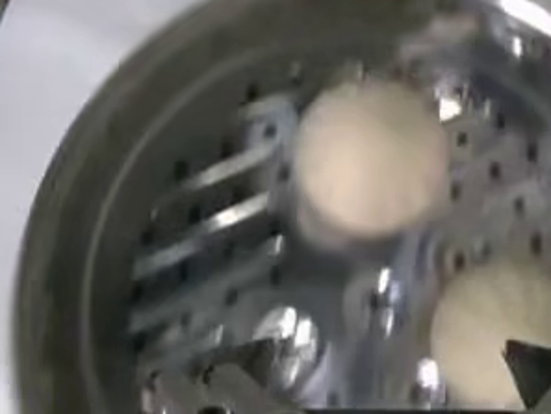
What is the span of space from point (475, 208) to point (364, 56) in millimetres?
100

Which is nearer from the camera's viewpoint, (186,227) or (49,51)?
(186,227)

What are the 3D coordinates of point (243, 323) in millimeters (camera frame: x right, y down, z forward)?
(-15, 59, 310)

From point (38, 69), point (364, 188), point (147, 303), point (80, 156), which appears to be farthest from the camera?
point (38, 69)

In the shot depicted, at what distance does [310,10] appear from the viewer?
27.8 cm

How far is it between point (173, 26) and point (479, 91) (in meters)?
0.165

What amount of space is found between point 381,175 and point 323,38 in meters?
0.084

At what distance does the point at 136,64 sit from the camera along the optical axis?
0.250 meters

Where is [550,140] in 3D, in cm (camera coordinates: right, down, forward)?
(14.9, -3.6, 31.2)

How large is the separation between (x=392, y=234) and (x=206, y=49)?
12.9 centimetres

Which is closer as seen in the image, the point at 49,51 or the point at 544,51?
the point at 544,51

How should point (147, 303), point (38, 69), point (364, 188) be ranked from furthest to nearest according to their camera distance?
point (38, 69), point (147, 303), point (364, 188)

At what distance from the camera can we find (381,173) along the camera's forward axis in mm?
275

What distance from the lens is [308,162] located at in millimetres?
295

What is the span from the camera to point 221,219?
31.6 cm

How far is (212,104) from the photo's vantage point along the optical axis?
1.046ft

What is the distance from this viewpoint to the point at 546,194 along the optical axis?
0.312 metres

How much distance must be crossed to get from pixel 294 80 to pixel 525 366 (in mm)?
190

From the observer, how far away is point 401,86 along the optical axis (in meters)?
0.289

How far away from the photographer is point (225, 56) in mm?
302

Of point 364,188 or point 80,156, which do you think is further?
point 364,188

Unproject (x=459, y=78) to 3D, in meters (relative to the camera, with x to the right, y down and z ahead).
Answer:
(0.099, -0.069, 0.317)

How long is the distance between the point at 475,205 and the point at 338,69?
10.2 centimetres
